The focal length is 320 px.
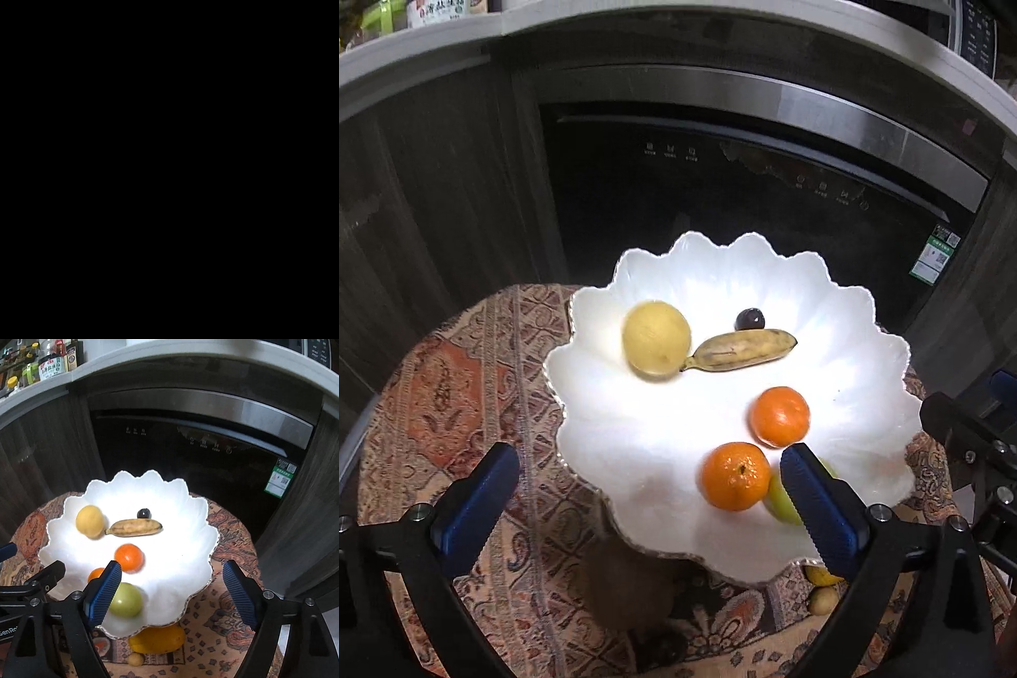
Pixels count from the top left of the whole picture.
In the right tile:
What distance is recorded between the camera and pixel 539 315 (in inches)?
12.22

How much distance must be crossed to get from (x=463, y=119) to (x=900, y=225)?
568 mm

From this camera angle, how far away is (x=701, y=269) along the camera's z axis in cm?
29.8

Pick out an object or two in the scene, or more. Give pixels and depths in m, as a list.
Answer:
- patterned cloth (471, 375): 0.259 m
- small banana (742, 351): 0.260 m
- yellow round fruit (657, 340): 0.227 m
- dark grape (750, 320): 0.284 m
- white scalloped plate (653, 412): 0.246 m

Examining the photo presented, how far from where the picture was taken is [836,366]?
0.908 ft

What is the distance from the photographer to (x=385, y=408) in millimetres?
221

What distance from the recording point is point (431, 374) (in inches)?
9.95

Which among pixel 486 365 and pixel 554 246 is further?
pixel 554 246

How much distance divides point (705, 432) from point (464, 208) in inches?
16.54

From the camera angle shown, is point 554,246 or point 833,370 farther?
point 554,246

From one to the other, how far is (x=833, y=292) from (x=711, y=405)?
161 millimetres

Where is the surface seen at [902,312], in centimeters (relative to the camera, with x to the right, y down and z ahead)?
(33.5, -4.4, 39.2)

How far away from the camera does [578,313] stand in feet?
0.769

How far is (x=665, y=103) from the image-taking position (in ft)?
1.012

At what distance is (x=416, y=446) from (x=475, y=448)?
0.067 meters

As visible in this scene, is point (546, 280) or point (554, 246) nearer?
point (554, 246)

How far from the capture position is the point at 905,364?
0.728 feet

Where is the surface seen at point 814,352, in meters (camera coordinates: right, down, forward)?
(0.131, 0.013, 0.290)
